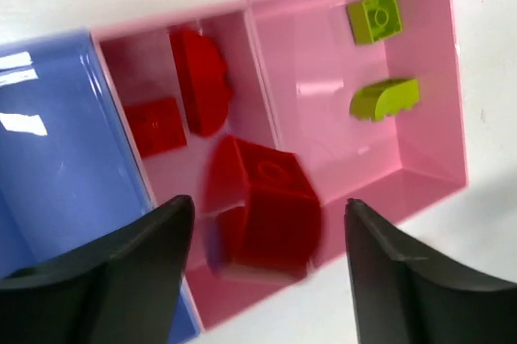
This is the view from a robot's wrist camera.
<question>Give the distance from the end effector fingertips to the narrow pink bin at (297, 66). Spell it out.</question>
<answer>six inches</answer>
